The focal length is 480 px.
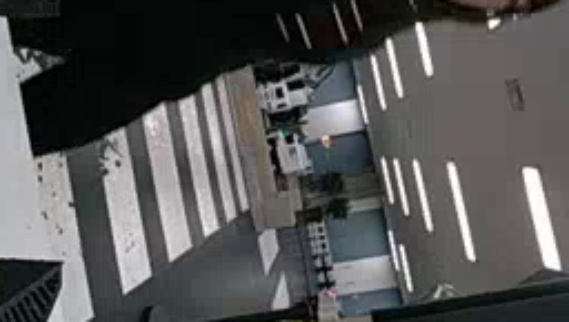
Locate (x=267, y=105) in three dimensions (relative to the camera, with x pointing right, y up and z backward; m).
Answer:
(-0.354, 1.100, -9.481)

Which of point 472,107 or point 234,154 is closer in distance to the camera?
point 472,107

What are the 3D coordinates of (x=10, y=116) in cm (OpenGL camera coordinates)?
(-34.8, 5.6, -57.7)

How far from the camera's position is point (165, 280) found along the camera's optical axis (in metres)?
3.044

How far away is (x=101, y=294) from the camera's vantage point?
220.2cm

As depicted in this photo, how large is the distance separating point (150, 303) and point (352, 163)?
1246.2 centimetres

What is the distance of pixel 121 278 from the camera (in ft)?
7.988

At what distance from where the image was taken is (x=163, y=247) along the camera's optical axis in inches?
122.56

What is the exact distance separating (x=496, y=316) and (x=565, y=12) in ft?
7.541

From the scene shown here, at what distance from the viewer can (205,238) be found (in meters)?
4.108

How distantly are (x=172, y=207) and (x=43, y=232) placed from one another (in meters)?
2.863

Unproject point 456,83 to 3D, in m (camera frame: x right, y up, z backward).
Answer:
(1.874, 0.865, -5.477)

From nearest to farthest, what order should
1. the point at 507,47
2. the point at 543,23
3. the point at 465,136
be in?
the point at 543,23, the point at 507,47, the point at 465,136

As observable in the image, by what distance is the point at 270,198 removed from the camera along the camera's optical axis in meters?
7.350

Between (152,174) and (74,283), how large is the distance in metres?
1.218

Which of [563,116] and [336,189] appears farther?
[336,189]

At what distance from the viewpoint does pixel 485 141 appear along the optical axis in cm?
496.5

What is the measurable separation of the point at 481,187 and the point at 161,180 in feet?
11.831

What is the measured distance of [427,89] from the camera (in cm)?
682.1

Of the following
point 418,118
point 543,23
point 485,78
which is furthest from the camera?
point 418,118

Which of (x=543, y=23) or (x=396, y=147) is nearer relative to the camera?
(x=543, y=23)

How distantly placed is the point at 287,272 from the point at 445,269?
280.3cm

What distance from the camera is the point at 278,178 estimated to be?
989.2cm
